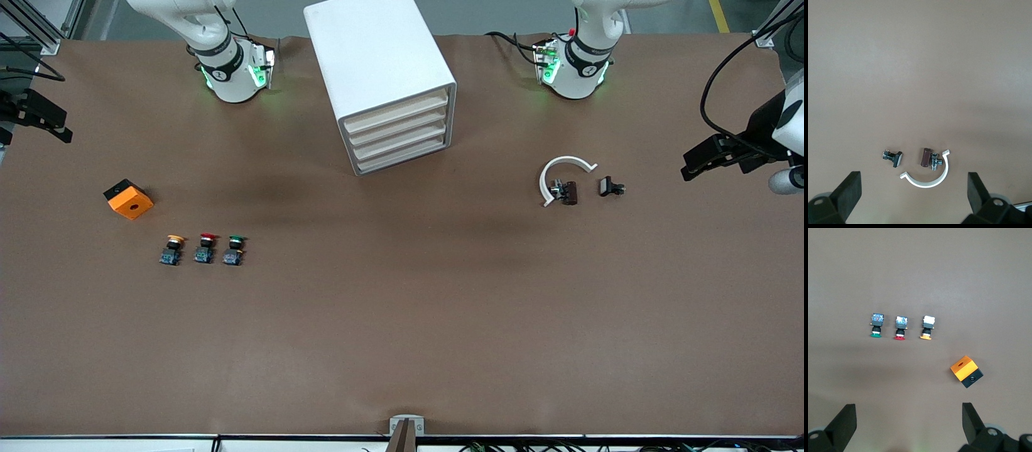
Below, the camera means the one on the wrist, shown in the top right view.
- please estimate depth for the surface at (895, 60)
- 59.9 centimeters.
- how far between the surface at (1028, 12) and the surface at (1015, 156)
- 47.6 centimeters.
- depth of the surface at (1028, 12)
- 55.3 centimeters.
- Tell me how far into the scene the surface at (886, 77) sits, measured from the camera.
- 61.0 centimeters.
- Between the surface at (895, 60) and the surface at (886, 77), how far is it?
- 6.6 centimeters.
